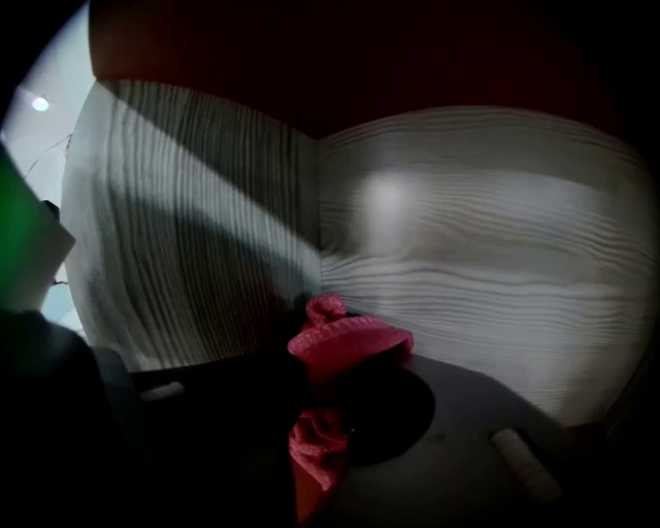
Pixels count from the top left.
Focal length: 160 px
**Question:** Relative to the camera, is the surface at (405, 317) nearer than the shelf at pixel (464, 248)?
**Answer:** Nope

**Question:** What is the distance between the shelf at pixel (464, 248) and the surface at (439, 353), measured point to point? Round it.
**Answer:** 7 cm

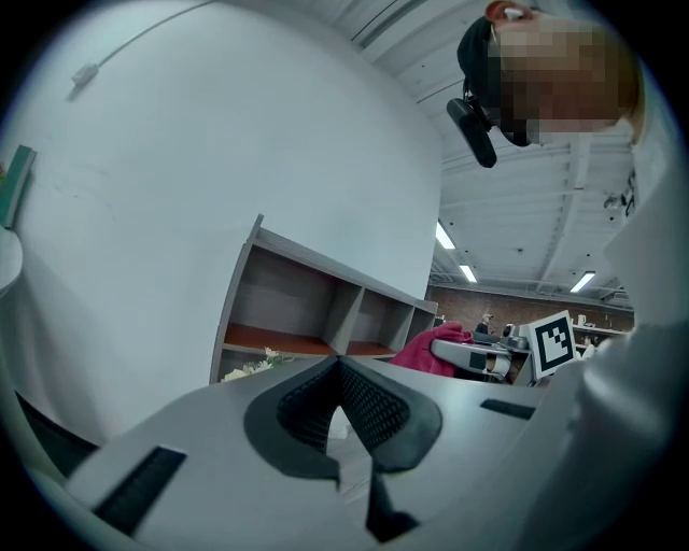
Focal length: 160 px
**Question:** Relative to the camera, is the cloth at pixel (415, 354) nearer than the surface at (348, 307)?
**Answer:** Yep

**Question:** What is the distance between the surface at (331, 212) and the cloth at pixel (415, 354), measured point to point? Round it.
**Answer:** 48 cm

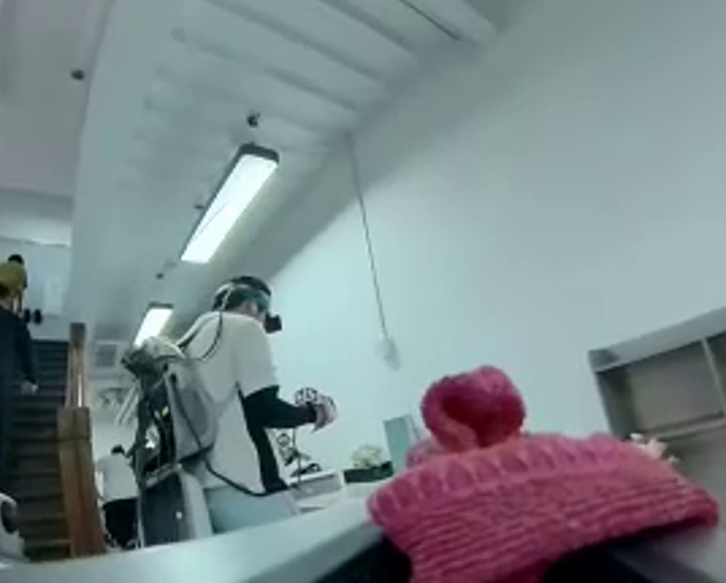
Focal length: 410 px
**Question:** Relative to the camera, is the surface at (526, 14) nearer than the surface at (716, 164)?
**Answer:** Nope

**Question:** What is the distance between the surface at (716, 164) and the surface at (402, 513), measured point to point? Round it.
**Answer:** 127 cm

